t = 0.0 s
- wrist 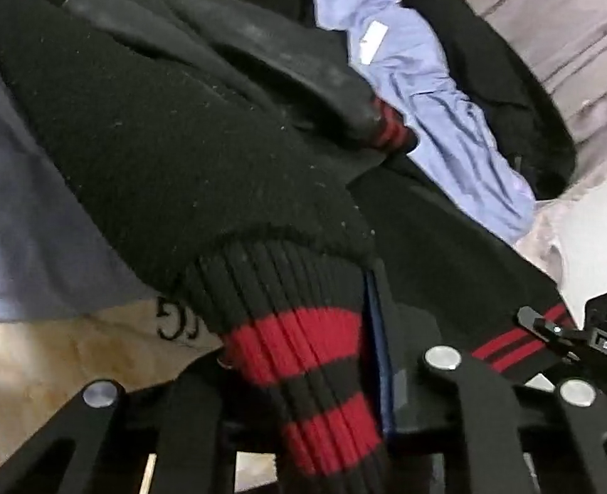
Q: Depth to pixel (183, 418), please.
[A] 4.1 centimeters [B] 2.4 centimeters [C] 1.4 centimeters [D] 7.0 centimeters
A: D
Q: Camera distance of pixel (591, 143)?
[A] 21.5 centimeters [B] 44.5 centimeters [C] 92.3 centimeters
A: C
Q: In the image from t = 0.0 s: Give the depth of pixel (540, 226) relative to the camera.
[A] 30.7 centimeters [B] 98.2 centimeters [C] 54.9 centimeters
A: B
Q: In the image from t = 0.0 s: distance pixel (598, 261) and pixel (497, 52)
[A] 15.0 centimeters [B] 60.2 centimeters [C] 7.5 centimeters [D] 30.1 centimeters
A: B
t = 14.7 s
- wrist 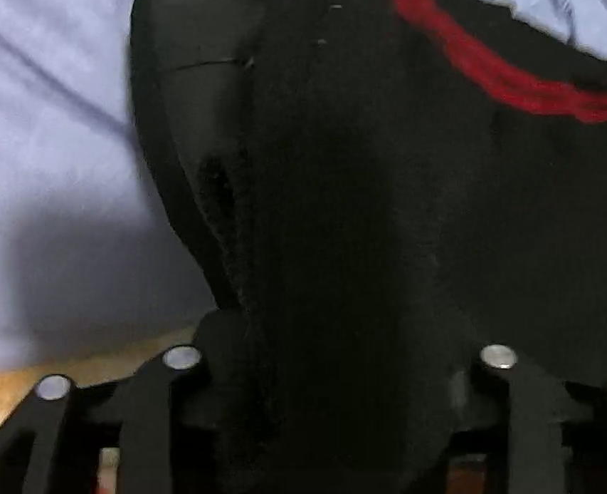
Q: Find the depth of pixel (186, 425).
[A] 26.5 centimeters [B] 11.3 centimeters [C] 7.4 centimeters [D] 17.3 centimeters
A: C
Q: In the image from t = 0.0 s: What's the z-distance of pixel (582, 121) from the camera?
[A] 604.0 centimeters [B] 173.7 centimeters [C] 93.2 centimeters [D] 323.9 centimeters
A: C
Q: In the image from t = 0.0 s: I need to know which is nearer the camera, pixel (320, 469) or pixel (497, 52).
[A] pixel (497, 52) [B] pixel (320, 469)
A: B
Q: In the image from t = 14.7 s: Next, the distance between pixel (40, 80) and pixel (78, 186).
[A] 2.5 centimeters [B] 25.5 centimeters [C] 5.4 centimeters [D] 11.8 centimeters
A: C
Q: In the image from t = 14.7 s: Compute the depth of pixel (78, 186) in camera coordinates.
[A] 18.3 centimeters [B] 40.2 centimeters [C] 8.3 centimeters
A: A
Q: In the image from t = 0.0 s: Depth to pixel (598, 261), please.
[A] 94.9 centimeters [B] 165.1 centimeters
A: A
